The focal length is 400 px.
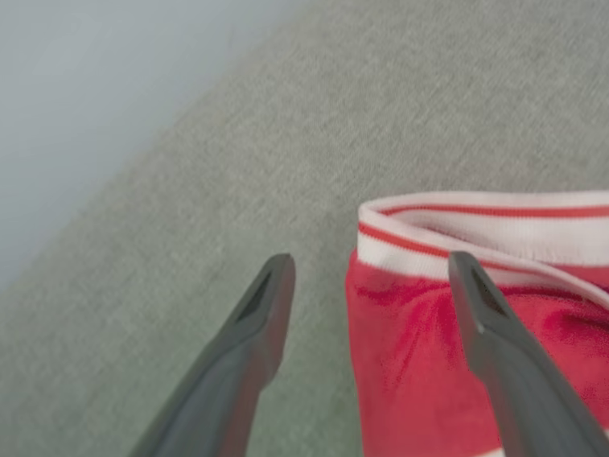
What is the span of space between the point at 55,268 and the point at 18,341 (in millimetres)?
32

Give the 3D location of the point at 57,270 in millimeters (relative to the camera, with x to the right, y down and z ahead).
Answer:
(-108, 18, 196)

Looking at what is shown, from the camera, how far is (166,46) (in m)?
0.234

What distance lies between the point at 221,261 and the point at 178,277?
19 millimetres

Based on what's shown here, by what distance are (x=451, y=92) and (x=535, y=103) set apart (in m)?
0.044

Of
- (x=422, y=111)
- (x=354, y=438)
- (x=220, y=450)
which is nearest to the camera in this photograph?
(x=220, y=450)

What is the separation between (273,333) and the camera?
88mm

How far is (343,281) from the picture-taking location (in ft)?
0.555

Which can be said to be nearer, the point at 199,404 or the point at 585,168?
the point at 199,404

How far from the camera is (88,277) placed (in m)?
0.192

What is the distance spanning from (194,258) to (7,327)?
8.3 centimetres

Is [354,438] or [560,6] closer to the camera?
[354,438]

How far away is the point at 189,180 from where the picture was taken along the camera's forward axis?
0.653 ft

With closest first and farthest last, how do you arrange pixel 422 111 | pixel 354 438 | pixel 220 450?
pixel 220 450
pixel 354 438
pixel 422 111

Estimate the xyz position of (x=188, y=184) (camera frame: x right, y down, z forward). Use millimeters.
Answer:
(-54, -21, 198)

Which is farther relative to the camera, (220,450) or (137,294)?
(137,294)

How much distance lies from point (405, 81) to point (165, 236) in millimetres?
139

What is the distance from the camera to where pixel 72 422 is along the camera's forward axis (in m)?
0.173

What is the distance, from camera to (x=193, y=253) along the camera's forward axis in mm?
187

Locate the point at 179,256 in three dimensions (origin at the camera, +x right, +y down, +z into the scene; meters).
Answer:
(-0.054, 0.012, 0.188)

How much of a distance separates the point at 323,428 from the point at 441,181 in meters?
0.114

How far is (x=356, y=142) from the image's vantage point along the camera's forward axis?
19.2 cm

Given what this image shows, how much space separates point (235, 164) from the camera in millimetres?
199
